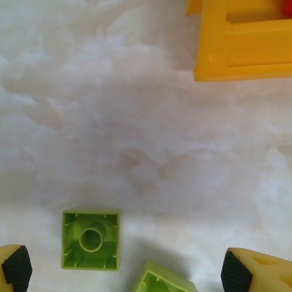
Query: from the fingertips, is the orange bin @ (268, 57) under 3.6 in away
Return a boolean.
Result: false
